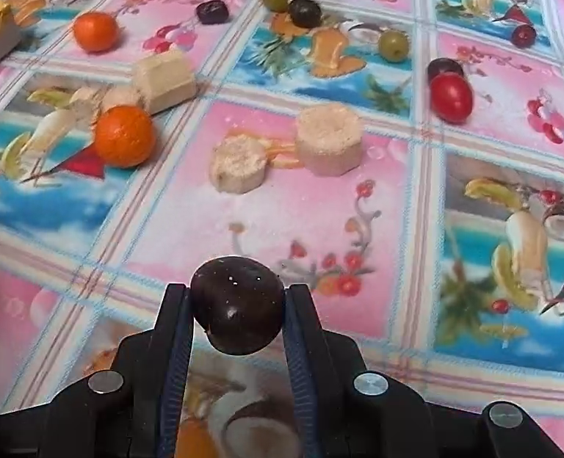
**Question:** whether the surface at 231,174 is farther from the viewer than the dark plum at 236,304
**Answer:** yes

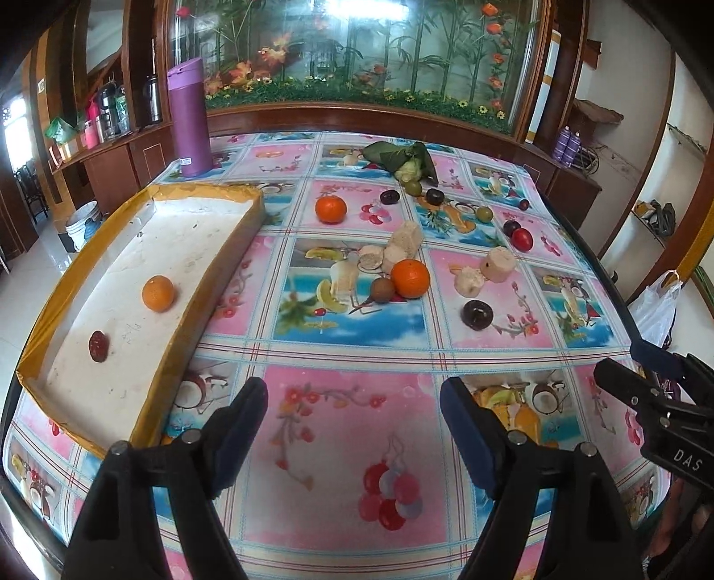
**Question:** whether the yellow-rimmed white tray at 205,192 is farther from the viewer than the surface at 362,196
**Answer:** no

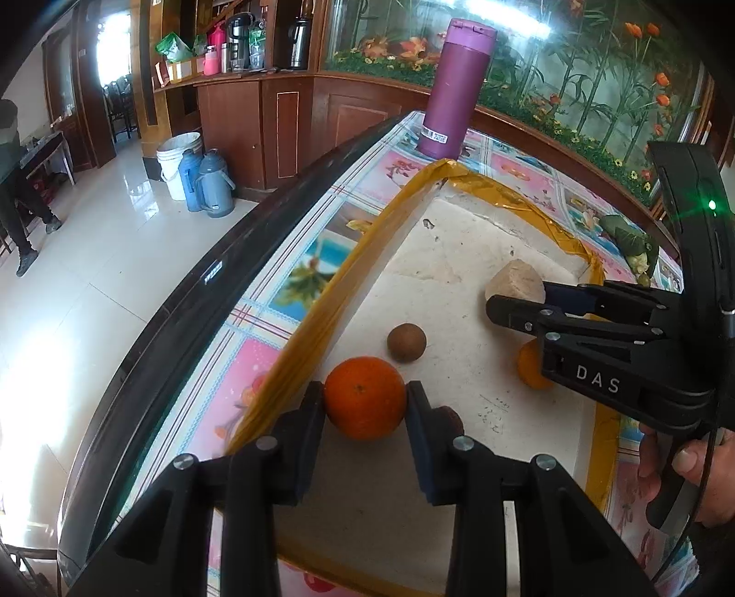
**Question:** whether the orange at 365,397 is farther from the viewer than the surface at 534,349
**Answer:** no

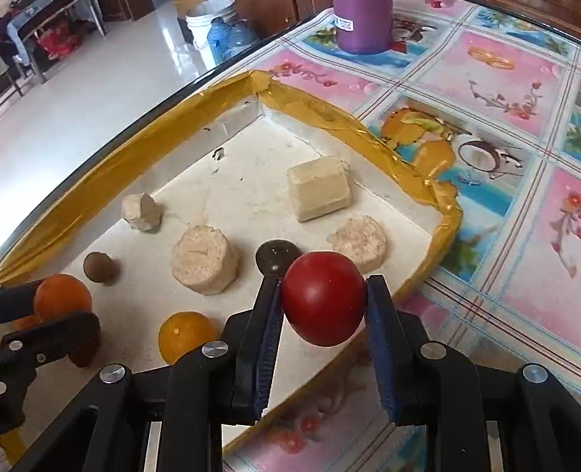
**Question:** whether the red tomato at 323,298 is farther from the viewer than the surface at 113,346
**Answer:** no

